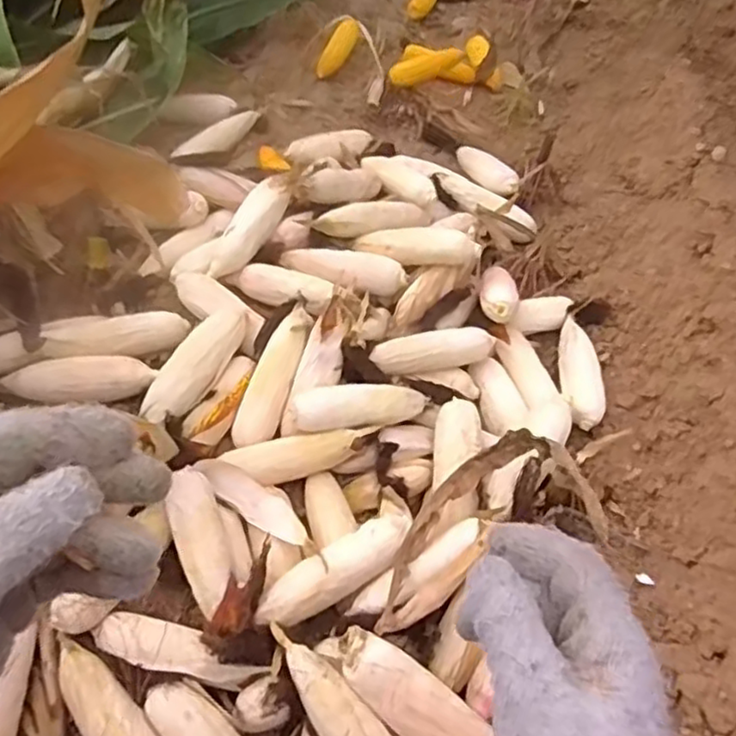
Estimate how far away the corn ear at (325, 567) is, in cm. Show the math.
Edges: (258, 624), (409, 514)
True size ≈ 21.4 cm
Size in pixels = √((409 - 258)² + (624 - 514)²) = 187 px
Focal length ≈ 690 px
Depth = focal length · true size / size in pixels = 690 · 21.4 / 187 = 79.0 cm
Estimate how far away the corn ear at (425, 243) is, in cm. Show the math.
Edges: (352, 245), (481, 245)
True size ≈ 20.2 cm
Size in pixels = 481 - 352 = 129 px
Depth = focal length · true size / size in pixels = 690 · 20.2 / 129 = 108.0 cm
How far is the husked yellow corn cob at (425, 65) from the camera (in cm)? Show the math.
Edges: (388, 79), (463, 56)
True size ≈ 17.1 cm
Size in pixels = √((463 - 388)² + (79 - 56)²) = 78 px
Depth = focal length · true size / size in pixels = 690 · 17.1 / 78 = 151.3 cm
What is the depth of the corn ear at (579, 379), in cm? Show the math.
Edges: (569, 314), (589, 431)
True size ≈ 17.8 cm
Size in pixels = √((589 - 569)² + (431 - 314)²) = 119 px
Depth = focal length · true size / size in pixels = 690 · 17.8 / 119 = 103.2 cm
